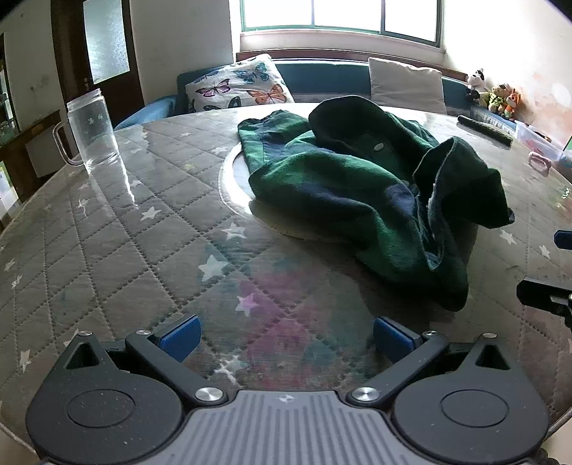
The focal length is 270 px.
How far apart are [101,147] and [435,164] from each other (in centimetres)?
51.0

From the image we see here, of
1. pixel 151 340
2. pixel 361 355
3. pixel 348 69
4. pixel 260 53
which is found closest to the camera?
pixel 151 340

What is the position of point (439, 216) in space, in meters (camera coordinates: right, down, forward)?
(0.078, -0.009, 0.121)

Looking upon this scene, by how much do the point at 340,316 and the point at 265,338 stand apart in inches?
1.95

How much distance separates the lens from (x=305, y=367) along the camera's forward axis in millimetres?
139

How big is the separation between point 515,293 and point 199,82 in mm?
1847

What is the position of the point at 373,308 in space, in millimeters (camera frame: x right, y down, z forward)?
(58, 50, 167)

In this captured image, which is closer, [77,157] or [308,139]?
[308,139]

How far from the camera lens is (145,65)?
1.603m

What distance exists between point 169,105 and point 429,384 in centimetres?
190.6

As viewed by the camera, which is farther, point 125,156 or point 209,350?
point 125,156

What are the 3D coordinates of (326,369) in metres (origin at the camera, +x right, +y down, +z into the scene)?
(0.023, 0.077, 0.137)

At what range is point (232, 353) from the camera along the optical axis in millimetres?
146

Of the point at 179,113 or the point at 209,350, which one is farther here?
the point at 179,113

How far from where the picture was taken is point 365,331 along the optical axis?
154 millimetres

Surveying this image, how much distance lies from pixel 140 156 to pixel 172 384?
0.446 metres

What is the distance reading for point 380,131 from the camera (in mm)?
307

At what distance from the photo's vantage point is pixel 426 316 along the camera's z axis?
15.8 centimetres

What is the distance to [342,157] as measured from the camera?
22.5 centimetres

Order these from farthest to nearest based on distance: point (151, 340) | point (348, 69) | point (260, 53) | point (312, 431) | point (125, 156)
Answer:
point (260, 53)
point (348, 69)
point (125, 156)
point (151, 340)
point (312, 431)

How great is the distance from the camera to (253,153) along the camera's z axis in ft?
1.173

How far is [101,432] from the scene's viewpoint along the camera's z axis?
3.7 centimetres

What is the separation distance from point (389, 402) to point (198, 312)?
0.143 metres
